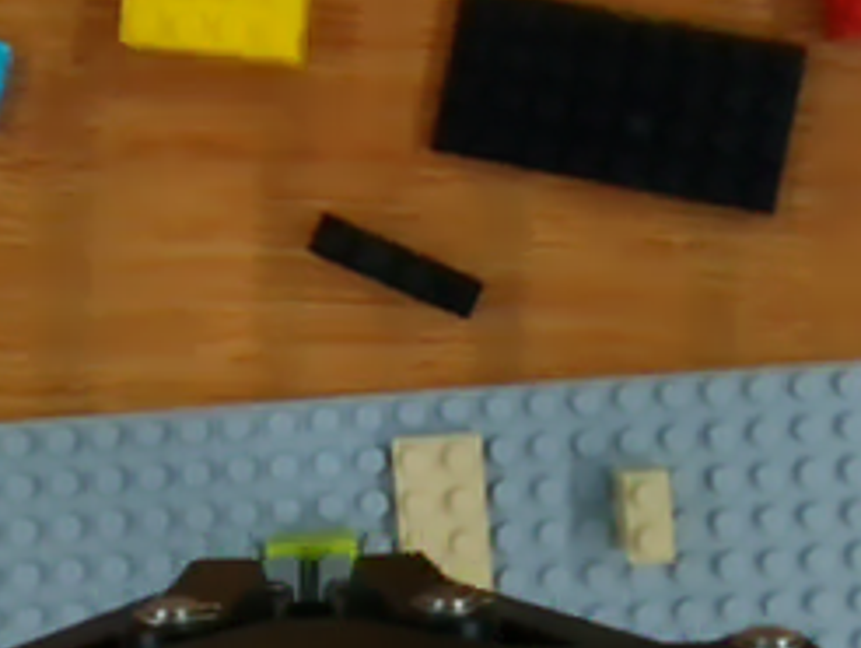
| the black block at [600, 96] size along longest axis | 62 mm |
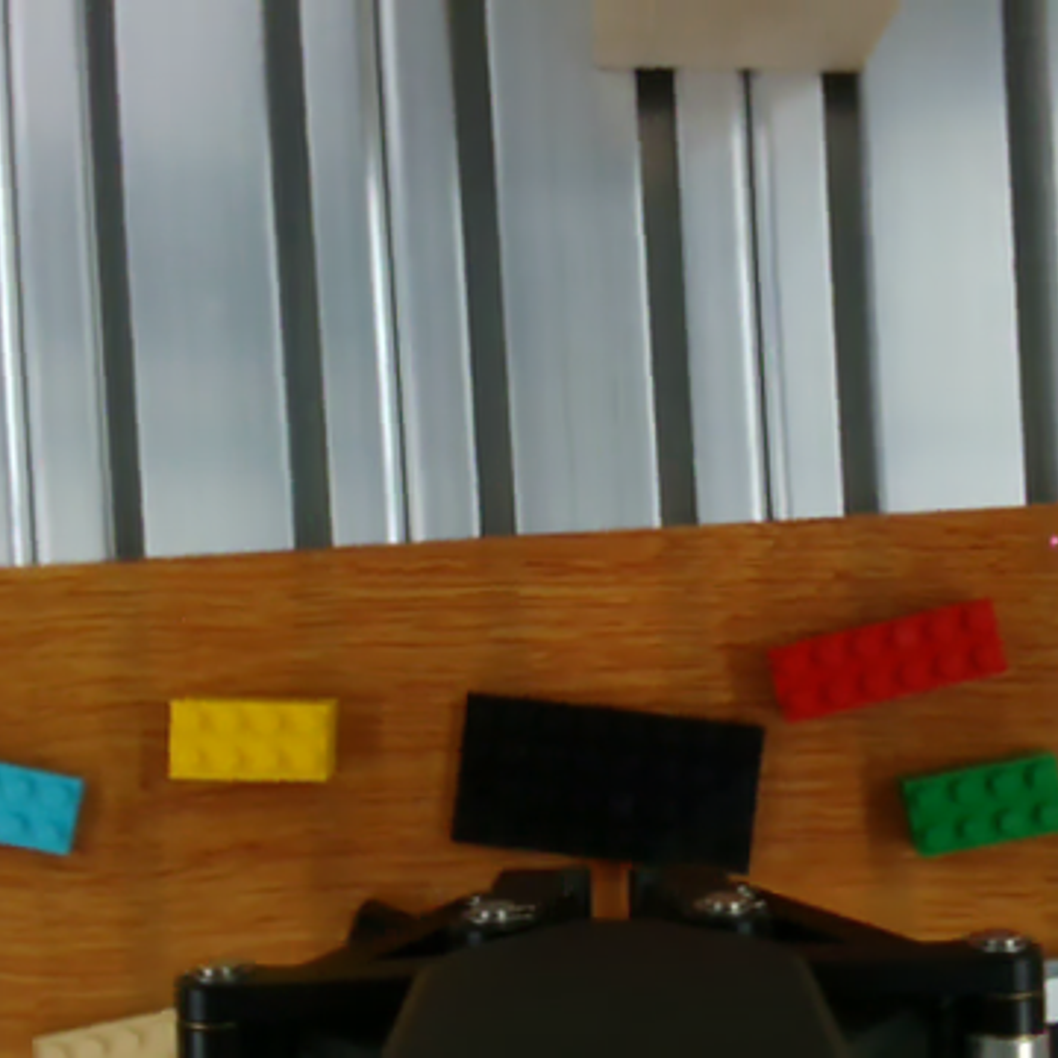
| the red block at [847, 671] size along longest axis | 48 mm |
